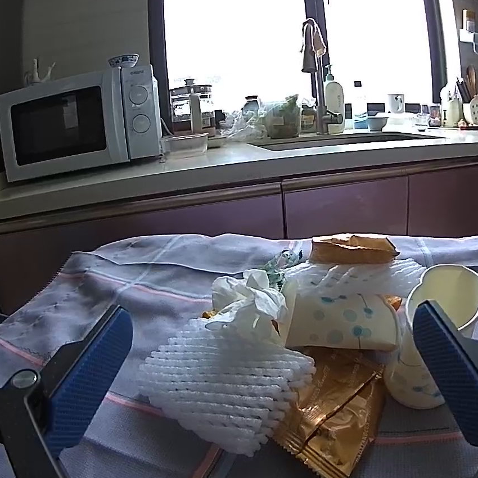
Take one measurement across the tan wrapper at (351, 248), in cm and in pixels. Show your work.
Real span ≈ 6.3 cm
Opposite edges: (311, 248), (396, 248)
Apparent span = 396 - 311 = 85 px
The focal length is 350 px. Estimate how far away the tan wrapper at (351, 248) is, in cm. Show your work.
Depth = focal length · real span / apparent span = 350 · 6.3 / 85 = 25.9 cm
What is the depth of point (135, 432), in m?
0.181
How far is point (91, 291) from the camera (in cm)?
35.6
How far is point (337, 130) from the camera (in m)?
1.287
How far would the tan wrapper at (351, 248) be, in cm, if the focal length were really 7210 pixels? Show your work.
Depth = focal length · real span / apparent span = 7210 · 6.3 / 85 = 534.4 cm
